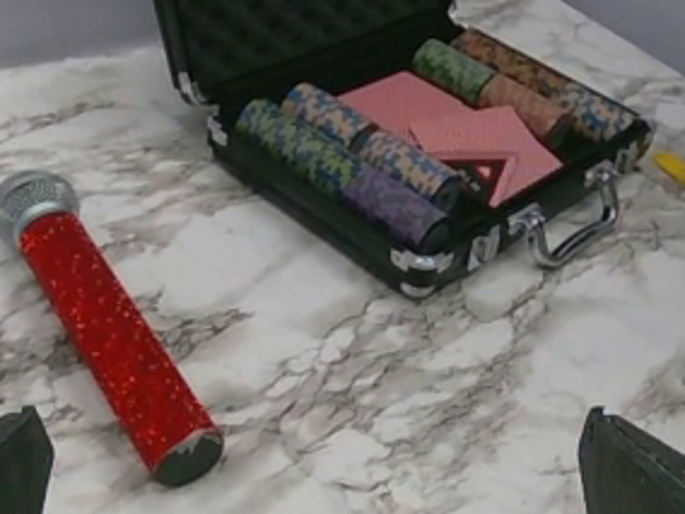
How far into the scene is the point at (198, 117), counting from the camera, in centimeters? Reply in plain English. Along the camera's viewing axis, the point at (198, 117) is 73.6 centimeters out.
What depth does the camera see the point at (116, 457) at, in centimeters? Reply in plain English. The point at (116, 457) is at a depth of 47.5 centimeters.
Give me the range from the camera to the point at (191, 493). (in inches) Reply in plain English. The distance from the camera to the point at (191, 493) is 18.3 inches.
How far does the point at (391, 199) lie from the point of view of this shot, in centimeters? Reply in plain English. The camera sees the point at (391, 199) at a depth of 60.8 centimeters.
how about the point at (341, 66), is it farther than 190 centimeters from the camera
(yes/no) no
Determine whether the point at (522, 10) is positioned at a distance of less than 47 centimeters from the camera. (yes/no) no
